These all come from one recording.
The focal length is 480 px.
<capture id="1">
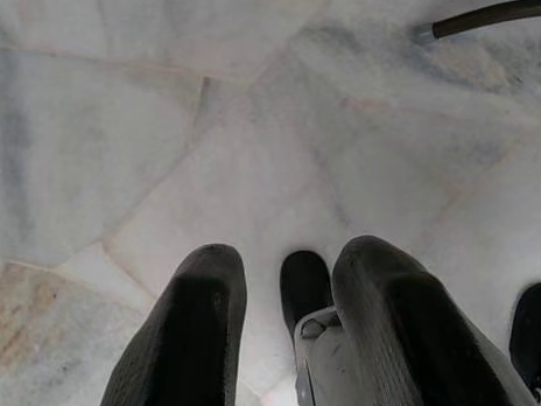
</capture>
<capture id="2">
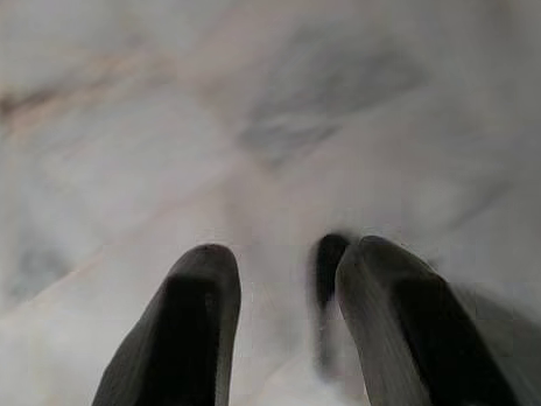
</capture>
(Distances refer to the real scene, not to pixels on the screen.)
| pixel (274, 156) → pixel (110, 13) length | 36.1 cm |
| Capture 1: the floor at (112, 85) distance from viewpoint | 70.3 cm |
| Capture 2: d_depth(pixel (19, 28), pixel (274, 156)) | 10.3 cm |
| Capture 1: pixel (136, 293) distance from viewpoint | 68.1 cm |
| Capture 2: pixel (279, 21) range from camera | 73.7 cm |
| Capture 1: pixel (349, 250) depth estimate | 9.9 cm |
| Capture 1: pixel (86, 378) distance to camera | 68.1 cm |
